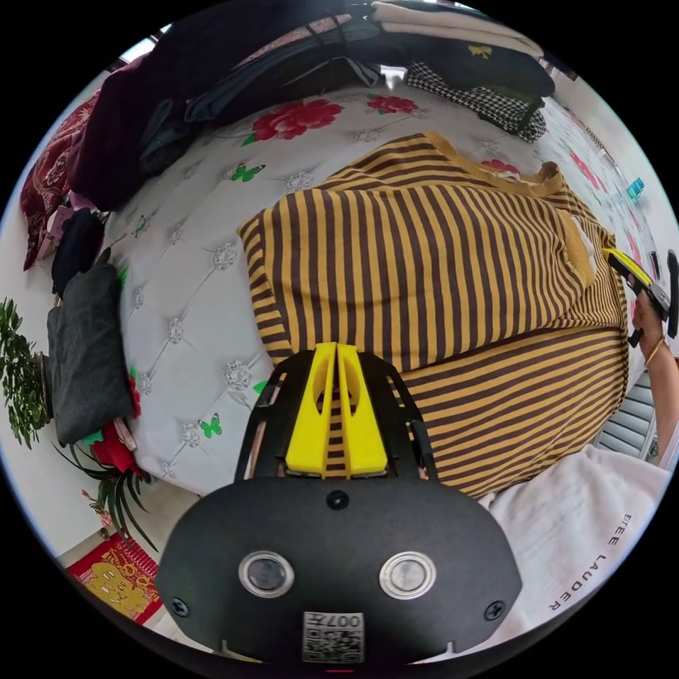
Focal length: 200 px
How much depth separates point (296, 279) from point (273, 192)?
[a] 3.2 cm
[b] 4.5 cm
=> a
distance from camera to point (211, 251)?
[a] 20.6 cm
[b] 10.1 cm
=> a
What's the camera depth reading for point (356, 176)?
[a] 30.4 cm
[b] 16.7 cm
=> b
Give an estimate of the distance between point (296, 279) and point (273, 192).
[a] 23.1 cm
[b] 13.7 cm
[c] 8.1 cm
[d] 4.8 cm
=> b
